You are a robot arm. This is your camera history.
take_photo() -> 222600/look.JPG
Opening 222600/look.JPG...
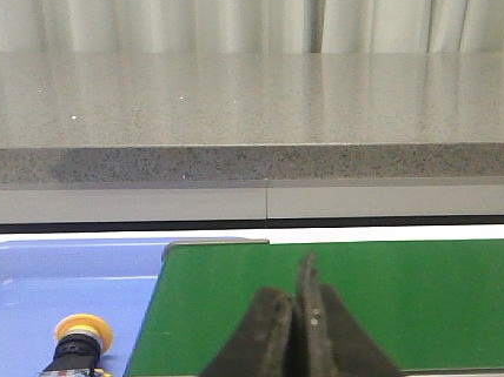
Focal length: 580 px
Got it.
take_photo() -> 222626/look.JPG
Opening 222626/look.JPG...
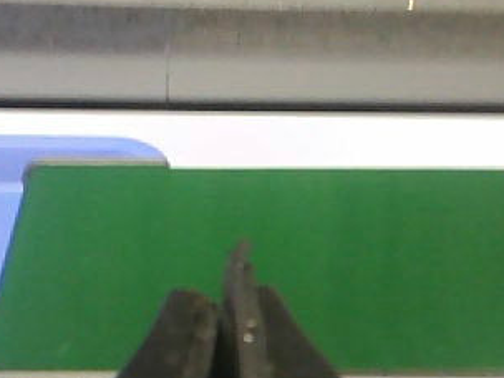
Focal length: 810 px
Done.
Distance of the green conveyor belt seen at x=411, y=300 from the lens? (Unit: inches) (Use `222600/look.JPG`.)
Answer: Roughly 14.3in.
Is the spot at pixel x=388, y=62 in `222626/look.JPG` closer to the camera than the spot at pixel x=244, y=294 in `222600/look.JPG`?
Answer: No.
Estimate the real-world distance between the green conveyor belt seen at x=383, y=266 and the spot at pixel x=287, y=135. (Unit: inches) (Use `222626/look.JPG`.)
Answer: Roughly 9.3in.
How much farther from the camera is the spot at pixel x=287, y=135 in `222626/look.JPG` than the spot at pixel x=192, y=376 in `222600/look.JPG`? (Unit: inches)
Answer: 12.2in.
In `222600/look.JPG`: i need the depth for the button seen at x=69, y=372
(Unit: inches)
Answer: Roughly 14.5in.
